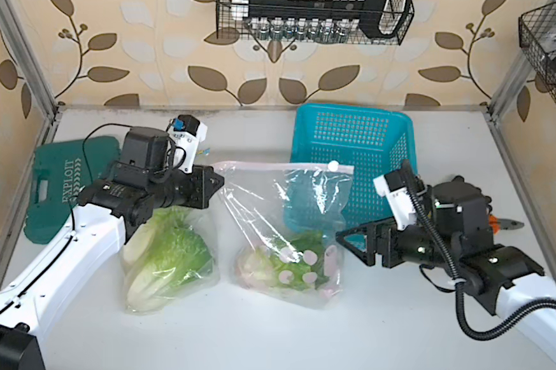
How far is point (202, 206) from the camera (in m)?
0.722
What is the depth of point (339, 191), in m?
0.746
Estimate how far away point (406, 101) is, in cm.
125.4
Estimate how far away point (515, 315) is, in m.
0.525
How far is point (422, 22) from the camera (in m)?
1.065
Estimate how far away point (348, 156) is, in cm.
113.3
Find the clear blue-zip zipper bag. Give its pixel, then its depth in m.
(185, 271), 0.850 m
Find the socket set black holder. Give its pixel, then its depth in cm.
(380, 5), 84.9 cm
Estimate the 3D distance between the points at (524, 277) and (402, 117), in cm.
56.5
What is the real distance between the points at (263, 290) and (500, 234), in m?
0.528
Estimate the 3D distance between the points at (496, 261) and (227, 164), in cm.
43.7
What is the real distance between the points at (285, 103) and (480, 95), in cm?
51.1
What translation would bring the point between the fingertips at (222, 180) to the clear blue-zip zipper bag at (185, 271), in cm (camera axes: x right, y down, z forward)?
-6.9, 16.8, 2.2
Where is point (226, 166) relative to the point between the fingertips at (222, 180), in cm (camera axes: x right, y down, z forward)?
0.7, -2.5, 0.1
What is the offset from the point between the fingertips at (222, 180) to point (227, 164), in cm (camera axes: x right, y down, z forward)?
0.8, -2.8, -0.1
